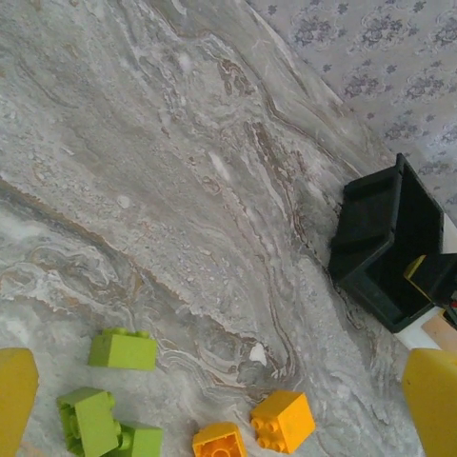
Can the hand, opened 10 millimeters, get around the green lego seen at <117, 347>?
no
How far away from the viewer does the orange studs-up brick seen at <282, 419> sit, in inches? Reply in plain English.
The distance from the camera to the orange studs-up brick seen at <282, 419> is 11.7 inches.
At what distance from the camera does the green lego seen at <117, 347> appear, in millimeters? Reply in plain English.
The green lego seen at <117, 347> is at a depth of 225 millimeters.
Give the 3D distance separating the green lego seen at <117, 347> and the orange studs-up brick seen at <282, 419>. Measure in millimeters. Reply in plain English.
From the green lego seen at <117, 347> to the orange studs-up brick seen at <282, 419> it is 157 millimeters.
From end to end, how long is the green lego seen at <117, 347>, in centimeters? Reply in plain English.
The estimate for the length of the green lego seen at <117, 347> is 4.3 centimeters.
